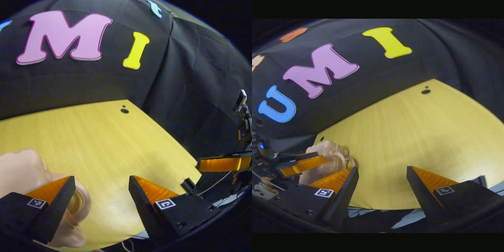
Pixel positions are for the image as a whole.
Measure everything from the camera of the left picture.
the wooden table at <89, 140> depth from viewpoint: 400 mm
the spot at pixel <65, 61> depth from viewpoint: 332 mm
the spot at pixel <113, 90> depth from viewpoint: 630 mm
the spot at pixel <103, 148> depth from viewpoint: 392 mm
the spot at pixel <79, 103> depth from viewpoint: 549 mm
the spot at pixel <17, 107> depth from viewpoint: 315 mm
